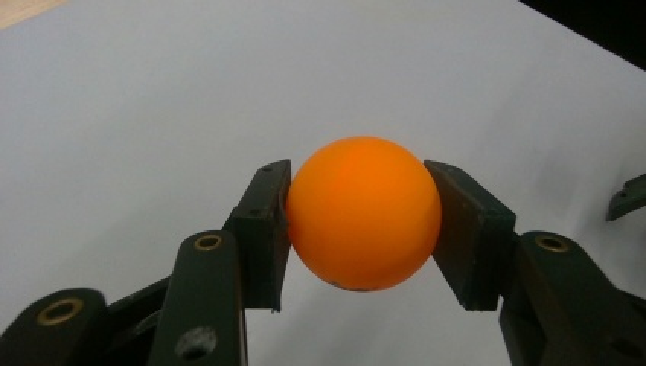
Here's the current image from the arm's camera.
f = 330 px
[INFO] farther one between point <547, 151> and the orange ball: point <547, 151>
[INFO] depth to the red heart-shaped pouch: red heart-shaped pouch not visible
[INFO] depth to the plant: not visible
